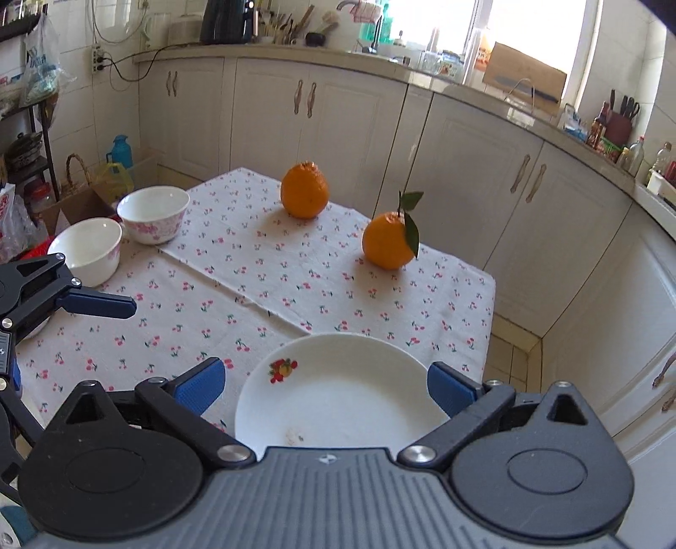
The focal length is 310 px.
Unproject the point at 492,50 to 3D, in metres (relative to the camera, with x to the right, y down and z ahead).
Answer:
(0.712, -1.032, 0.918)

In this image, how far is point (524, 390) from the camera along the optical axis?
977 mm

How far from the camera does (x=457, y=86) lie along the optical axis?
2.402ft

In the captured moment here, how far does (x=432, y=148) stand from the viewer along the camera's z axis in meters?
0.925

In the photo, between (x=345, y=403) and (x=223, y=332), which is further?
(x=223, y=332)

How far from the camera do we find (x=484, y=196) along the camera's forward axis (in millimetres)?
918

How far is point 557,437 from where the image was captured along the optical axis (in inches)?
2.04

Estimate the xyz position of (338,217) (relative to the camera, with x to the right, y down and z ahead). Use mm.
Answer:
(20, -126, 542)

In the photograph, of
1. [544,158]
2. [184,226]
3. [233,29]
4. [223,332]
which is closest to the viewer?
[223,332]

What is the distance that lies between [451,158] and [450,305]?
702 millimetres

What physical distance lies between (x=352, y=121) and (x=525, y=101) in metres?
0.753

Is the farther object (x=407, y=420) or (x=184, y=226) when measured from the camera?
(x=184, y=226)

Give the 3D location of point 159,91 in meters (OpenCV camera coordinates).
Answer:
(-0.935, -1.112, 1.316)

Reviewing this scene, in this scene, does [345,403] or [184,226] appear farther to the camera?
[184,226]

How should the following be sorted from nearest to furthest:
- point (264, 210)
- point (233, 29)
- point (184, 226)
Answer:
point (184, 226) → point (264, 210) → point (233, 29)

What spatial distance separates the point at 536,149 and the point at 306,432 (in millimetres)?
990

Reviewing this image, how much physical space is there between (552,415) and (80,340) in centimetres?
39.7

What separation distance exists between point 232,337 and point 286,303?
0.269 ft

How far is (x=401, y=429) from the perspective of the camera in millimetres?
274

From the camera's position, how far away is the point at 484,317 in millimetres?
423

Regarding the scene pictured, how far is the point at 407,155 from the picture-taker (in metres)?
0.981

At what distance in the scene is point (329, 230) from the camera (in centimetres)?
50.3

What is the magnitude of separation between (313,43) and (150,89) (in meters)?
0.963
